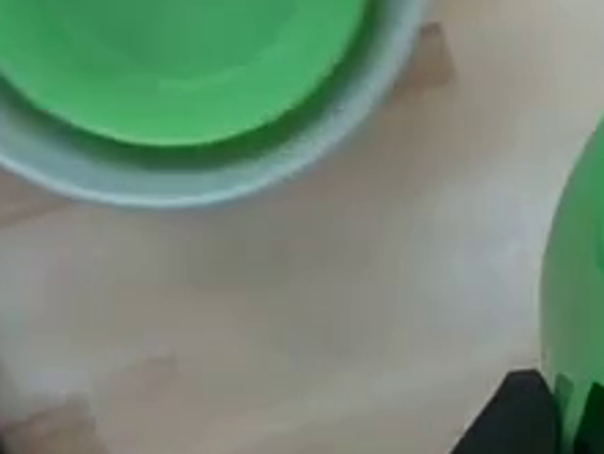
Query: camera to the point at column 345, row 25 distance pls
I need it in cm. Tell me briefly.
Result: Looking through the camera, the point at column 345, row 25 is about 28.2cm away.
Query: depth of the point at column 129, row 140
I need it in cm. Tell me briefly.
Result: Measured from the camera, the point at column 129, row 140 is 27.8cm away.
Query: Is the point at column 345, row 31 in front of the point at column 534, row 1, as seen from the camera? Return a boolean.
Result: true
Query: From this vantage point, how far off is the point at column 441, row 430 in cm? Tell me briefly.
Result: Looking through the camera, the point at column 441, row 430 is about 35.5cm away.
